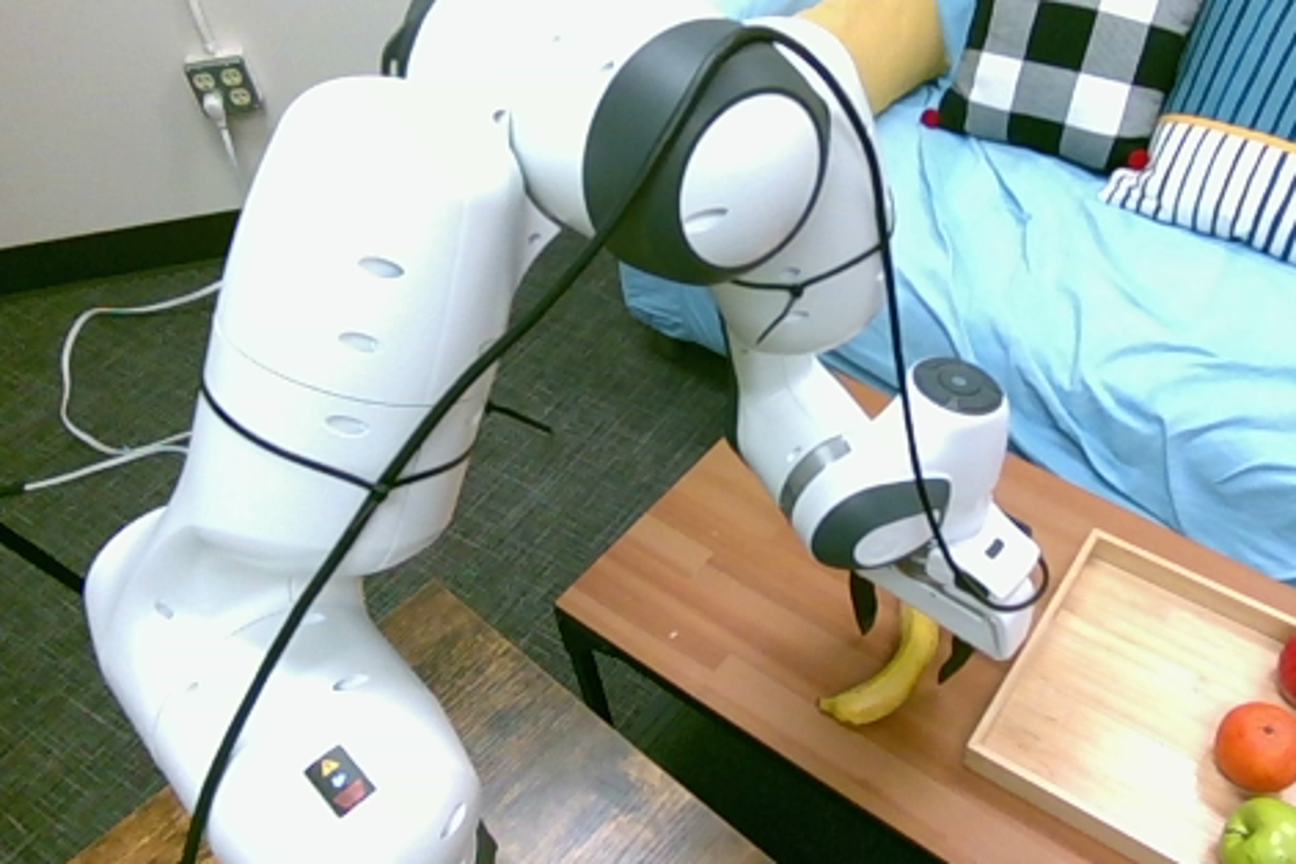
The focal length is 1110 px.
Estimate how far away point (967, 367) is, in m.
0.820
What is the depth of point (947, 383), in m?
0.799
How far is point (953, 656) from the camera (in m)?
0.988
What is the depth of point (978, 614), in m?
0.920
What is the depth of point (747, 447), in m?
0.848
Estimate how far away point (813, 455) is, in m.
0.801
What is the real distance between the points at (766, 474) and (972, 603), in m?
0.221
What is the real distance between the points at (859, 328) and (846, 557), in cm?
22.3
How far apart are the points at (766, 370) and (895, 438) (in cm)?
10.5
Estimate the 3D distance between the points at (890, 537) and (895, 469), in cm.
5.0
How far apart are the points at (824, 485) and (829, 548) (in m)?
0.046
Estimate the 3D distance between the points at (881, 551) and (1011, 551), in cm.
14.4
